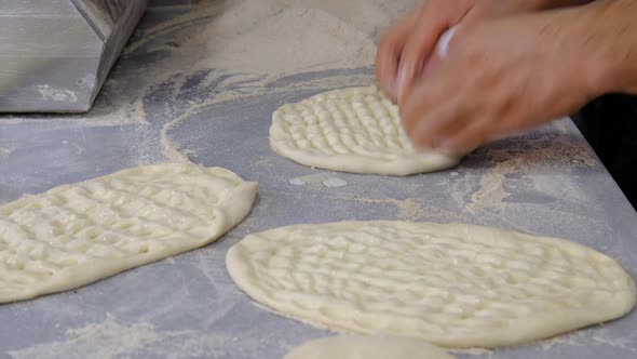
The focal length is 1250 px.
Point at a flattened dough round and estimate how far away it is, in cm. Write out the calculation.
Position in the image: (350, 134)
Edge pixels: (272, 119), (458, 158)
Size in the image = √((458 − 272)² + (158 − 119)²) = 190 px
Physical size ≈ 19.0 cm
Distance from the camera = focal length × physical size ÷ size in the image = 1250 × 19.0 ÷ 190 = 125.0 cm
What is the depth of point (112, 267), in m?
1.048
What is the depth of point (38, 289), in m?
1.021
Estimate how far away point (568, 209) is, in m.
1.139
